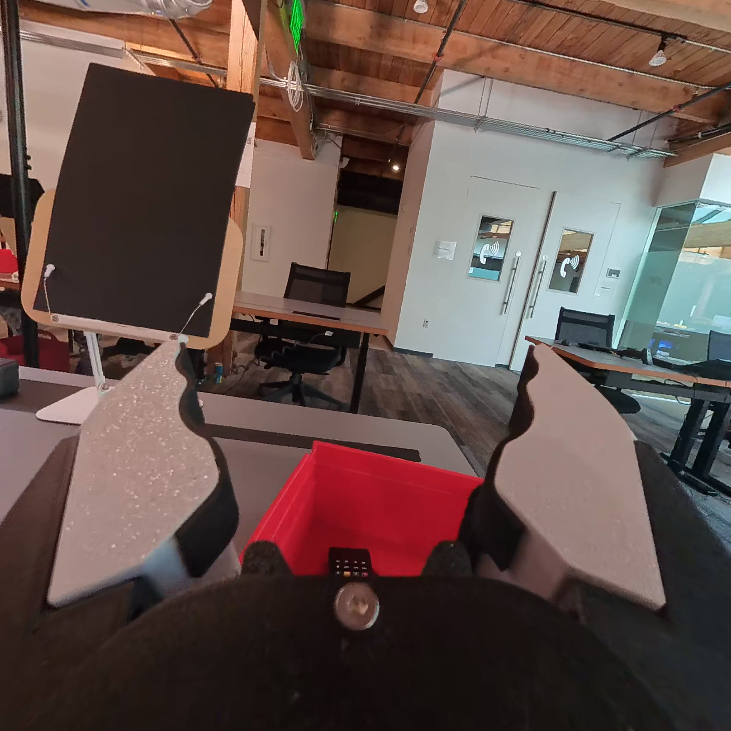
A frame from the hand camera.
Prompt: distance camera point (289, 73)
Measure in m. Tell me briefly.
Response: I'd say 3.51 m.

Prompt: Is point (546, 371) or is point (414, 568) the farther one from the camera? Tell me briefly.
Response: That's point (414, 568).

Prompt: how much further back is point (408, 377) compared to point (697, 409)
Measure in m. Tell me briefly.
Response: The gap is 1.44 m.

